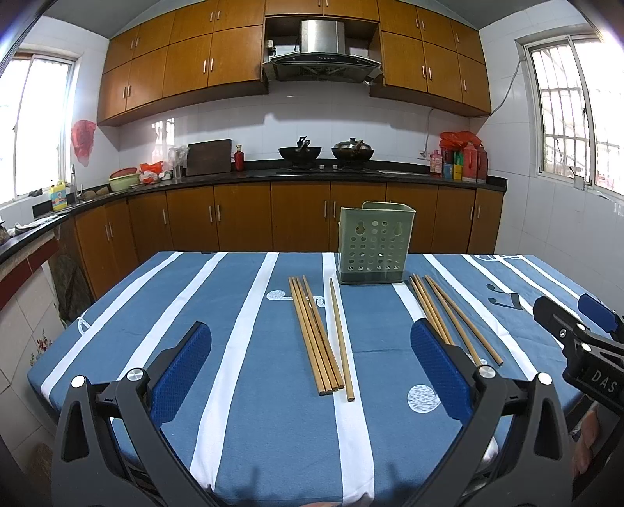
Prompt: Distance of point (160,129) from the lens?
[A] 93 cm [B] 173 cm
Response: B

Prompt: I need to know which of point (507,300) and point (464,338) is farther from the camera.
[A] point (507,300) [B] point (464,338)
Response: A

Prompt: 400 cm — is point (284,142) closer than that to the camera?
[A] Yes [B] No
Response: A

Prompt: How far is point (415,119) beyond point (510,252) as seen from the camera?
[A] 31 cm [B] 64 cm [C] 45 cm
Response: A

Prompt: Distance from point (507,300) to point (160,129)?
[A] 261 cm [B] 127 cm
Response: A

